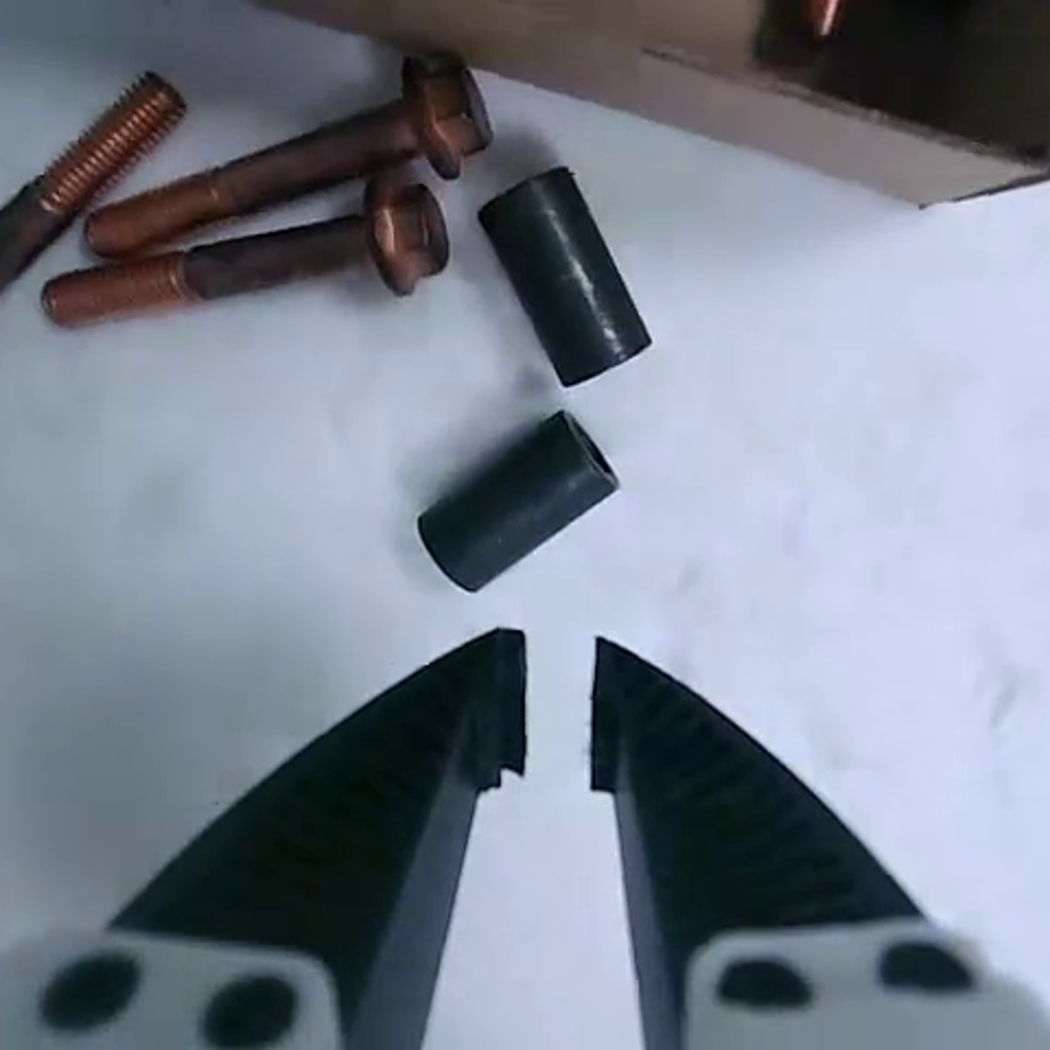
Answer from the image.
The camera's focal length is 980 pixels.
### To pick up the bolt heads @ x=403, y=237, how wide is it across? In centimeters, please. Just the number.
1.3

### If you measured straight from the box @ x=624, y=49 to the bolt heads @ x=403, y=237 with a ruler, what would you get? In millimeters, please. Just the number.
53

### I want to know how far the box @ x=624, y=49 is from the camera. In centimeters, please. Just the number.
13.1

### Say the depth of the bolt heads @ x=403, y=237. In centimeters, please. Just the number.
16.7

